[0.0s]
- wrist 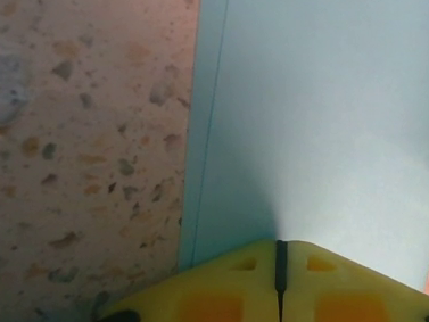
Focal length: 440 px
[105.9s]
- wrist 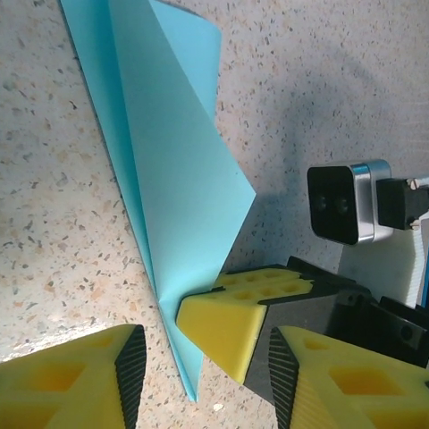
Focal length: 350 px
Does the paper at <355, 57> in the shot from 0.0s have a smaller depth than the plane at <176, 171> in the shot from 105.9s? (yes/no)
yes
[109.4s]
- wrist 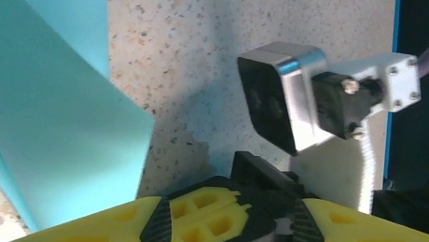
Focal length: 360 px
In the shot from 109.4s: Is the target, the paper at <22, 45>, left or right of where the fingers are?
left
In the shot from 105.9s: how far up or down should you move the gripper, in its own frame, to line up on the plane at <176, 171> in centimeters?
up by 2.2
